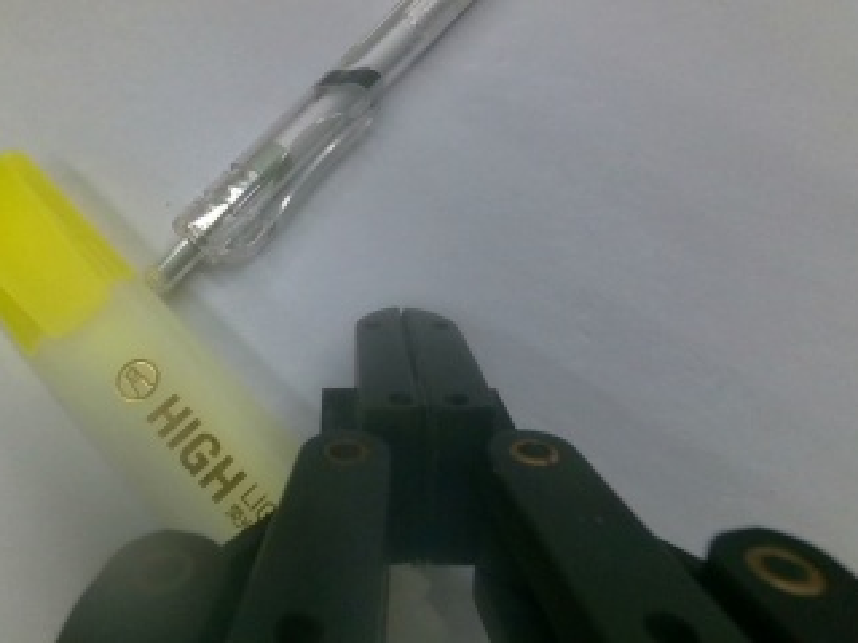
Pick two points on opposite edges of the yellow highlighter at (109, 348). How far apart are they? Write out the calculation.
True size ≈ 2.3 cm
Edge pixels: (59, 395), (159, 302)
Size in pixels = √((159 − 59)² + (395 − 302)²) = 137 px
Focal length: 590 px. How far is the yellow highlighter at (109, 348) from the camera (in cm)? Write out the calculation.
Distance = focal length × true size ÷ size in pixels = 590 × 2.3 ÷ 137 = 9.9 cm
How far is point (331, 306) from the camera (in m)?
0.117
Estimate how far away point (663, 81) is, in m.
0.136
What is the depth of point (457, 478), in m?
0.074
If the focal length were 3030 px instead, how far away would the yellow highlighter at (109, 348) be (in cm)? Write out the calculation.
Distance = focal length × true size ÷ size in pixels = 3030 × 2.3 ÷ 137 = 50.9 cm
